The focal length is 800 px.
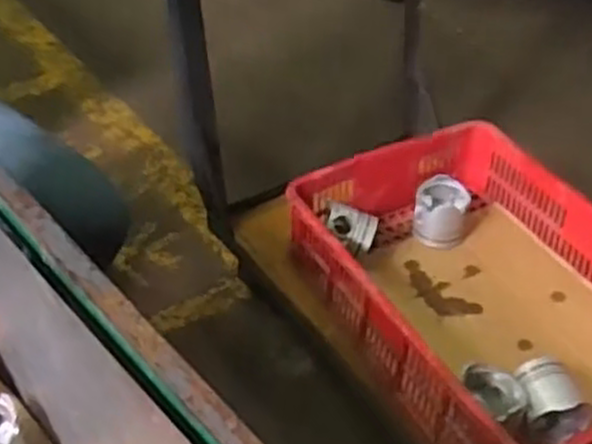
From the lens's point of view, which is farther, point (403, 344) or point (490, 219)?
point (490, 219)

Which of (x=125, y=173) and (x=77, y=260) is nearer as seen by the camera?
(x=77, y=260)

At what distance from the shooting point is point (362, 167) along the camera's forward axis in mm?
1348

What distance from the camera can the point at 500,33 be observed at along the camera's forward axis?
209.1cm

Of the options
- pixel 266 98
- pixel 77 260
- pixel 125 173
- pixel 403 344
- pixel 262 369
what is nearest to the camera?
pixel 77 260

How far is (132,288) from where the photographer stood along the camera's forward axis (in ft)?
4.916

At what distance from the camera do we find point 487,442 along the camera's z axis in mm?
987

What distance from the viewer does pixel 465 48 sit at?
196.7 cm

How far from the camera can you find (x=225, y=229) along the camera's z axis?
1370mm

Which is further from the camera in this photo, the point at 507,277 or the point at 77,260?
the point at 507,277

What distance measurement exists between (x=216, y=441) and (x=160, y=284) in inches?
42.79

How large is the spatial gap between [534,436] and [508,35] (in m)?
1.275

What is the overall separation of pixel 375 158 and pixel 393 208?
0.100m

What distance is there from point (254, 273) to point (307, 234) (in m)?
0.133

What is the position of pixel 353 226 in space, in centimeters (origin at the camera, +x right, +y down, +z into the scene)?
(9.2, 0.7, 128.0)

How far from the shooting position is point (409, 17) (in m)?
1.436

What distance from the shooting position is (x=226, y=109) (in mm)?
1917

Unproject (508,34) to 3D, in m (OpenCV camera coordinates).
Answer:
(0.554, -0.489, 2.083)

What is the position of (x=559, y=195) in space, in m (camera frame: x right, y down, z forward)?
(0.429, -0.043, 1.302)

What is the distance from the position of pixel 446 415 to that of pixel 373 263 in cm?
33.7

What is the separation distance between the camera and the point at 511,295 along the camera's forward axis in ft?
4.233

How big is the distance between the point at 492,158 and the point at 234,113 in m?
0.721

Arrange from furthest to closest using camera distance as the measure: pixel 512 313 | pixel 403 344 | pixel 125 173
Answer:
pixel 125 173 → pixel 512 313 → pixel 403 344
